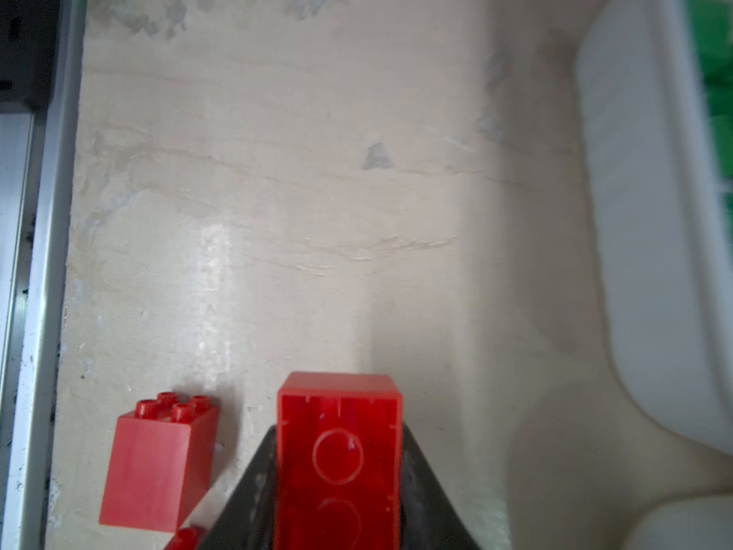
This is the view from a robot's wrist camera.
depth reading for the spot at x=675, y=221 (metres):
0.131
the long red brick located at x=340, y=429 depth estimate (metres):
0.080
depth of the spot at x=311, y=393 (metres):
0.082
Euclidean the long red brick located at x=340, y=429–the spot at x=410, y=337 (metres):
0.097
